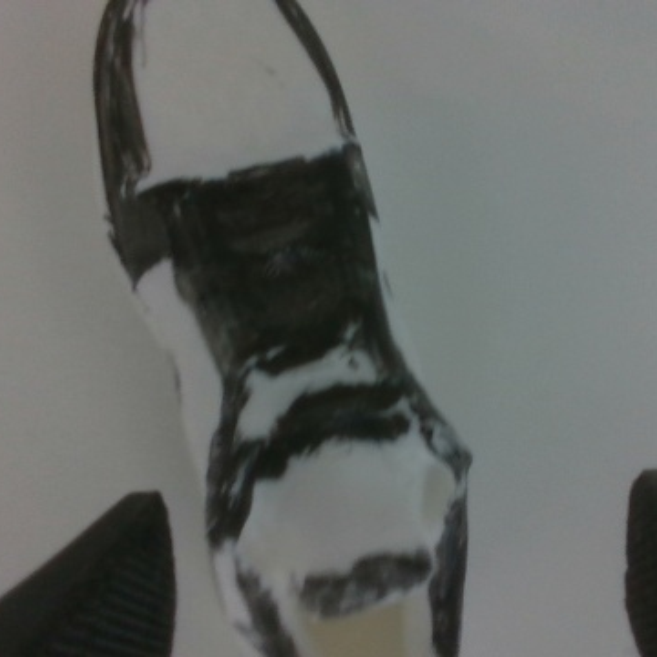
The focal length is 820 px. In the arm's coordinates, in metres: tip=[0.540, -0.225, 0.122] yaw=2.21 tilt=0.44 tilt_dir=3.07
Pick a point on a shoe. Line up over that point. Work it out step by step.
Shoe: pixel (333, 457)
Where the gripper would land: (394, 511)
Offset right in the picture ≈ -0.008 m
Offset up in the picture ≈ 0.008 m
Picture right, in the arm's axes = (cos(yaw), sin(yaw)) = (cos(2.21), sin(2.21)) = (-0.597, 0.803)
Picture up, in the arm's axes = (-sin(yaw), cos(yaw)) = (-0.803, -0.597)
Move = offset right × picture right + offset up × picture up = -0.008 × (-0.597, 0.803) + 0.008 × (-0.803, -0.597) = (-0.002, -0.011) m
Target = tip + move = (0.540, -0.225) + (-0.002, -0.011) = (0.538, -0.236) m
Length of the move = √((-0.002)² + (-0.011)²) = 0.011 m
Lined up already (within 0.02 m)? 0.011 < 0.02, so yes
